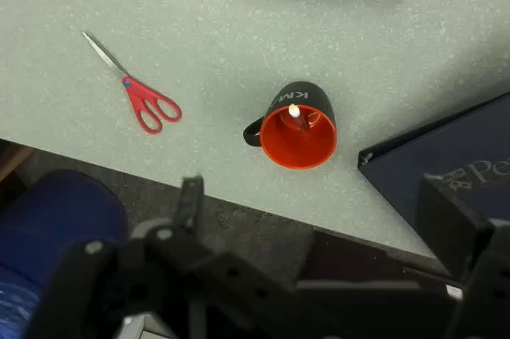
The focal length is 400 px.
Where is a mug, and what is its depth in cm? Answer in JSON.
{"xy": [296, 139], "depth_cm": 53.4}
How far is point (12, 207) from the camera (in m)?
1.608
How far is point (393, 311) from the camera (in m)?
0.088
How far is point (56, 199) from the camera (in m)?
1.643
